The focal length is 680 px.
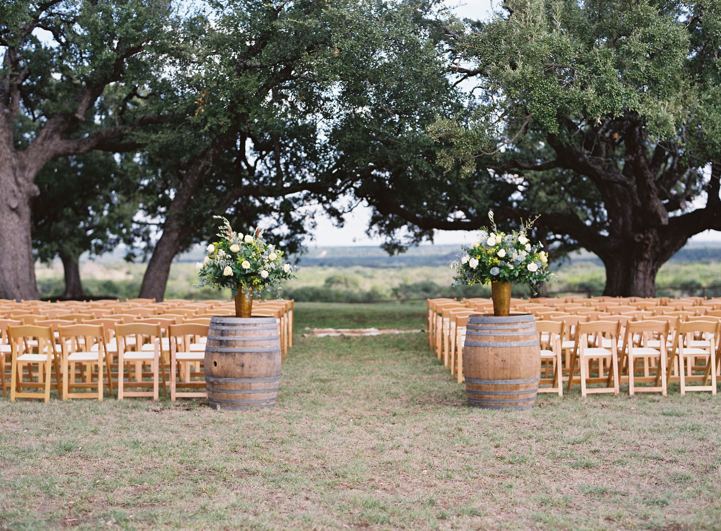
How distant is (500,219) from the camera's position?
22422 mm

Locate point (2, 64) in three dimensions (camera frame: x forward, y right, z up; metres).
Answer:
(19.06, -10.03, 5.63)

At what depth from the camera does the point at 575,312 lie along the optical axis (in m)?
9.84

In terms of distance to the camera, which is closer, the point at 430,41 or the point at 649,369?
the point at 649,369

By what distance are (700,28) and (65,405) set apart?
1641 cm

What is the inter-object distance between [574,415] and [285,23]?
41.9 ft

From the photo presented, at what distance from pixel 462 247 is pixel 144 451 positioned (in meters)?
4.04

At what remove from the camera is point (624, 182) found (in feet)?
60.5

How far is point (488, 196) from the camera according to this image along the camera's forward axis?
79.7 feet

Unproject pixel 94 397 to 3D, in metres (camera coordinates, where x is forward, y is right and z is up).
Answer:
(7.99, -3.12, -1.55)

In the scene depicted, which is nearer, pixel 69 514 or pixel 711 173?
pixel 69 514

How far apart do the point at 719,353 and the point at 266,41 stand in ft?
45.0

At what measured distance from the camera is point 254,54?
18.4m

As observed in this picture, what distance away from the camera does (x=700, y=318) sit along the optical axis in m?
8.42

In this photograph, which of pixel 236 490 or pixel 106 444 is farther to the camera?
pixel 106 444

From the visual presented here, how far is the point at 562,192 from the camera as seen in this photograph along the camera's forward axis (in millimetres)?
25266

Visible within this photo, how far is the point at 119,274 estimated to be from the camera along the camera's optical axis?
5369 cm

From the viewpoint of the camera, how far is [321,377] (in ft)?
31.4

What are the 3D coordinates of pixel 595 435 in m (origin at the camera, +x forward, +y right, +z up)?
(6.06, 2.10, -1.51)

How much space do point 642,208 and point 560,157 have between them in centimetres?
267

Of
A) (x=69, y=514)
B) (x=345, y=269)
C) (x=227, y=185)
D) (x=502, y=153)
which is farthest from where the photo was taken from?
(x=345, y=269)

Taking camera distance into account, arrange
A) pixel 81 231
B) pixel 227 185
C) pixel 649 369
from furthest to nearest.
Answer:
pixel 81 231 → pixel 227 185 → pixel 649 369

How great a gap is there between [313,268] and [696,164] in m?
44.2
